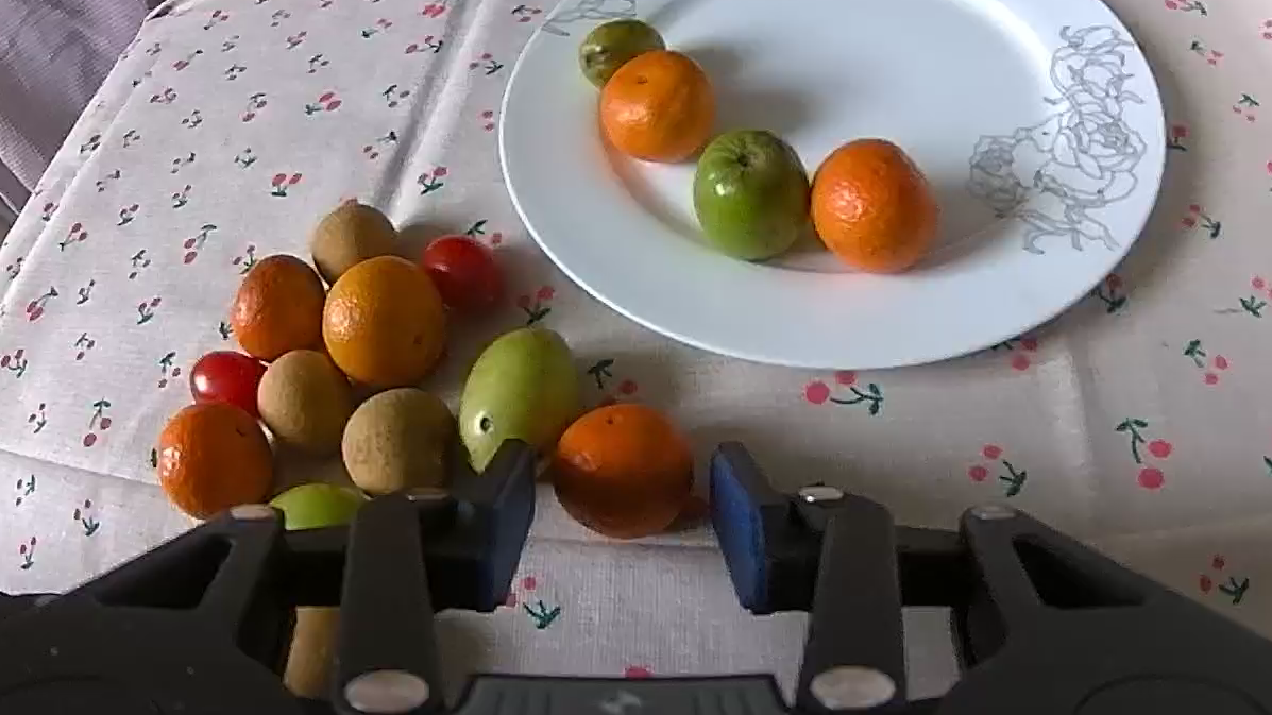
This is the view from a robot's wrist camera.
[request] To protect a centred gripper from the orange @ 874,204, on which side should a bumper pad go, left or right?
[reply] right
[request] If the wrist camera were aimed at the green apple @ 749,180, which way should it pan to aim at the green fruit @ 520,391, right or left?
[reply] left
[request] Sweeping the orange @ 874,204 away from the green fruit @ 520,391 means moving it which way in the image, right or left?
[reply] right
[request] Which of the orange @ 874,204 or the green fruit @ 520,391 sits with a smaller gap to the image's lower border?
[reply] the green fruit
